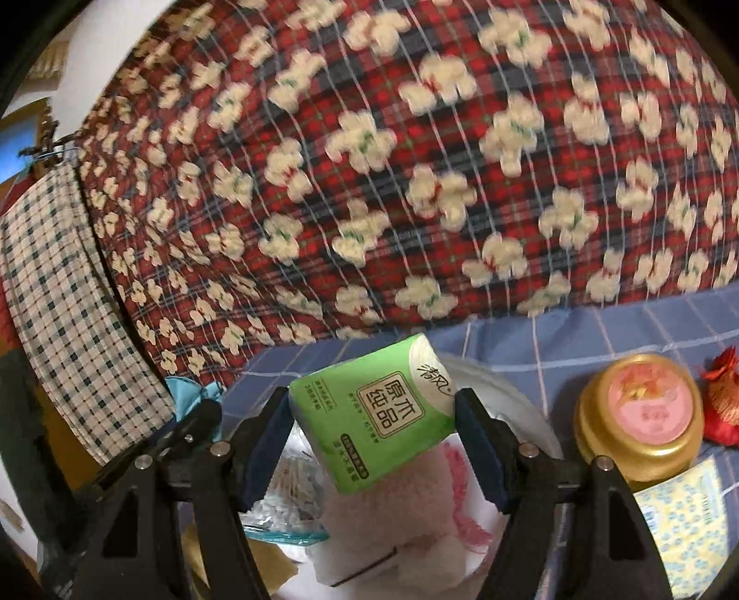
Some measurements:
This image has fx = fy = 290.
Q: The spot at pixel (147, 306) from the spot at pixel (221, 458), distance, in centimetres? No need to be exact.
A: Somewhere around 76 cm.
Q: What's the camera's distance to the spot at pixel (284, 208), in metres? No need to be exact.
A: 0.32 m or so.
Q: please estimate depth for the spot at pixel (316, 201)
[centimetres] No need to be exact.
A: That's 31 cm.
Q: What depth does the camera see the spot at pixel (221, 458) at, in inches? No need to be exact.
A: Close to 3 in.
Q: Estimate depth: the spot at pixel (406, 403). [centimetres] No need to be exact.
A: 11 cm from the camera.
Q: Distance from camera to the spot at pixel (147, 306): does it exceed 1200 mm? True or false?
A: false
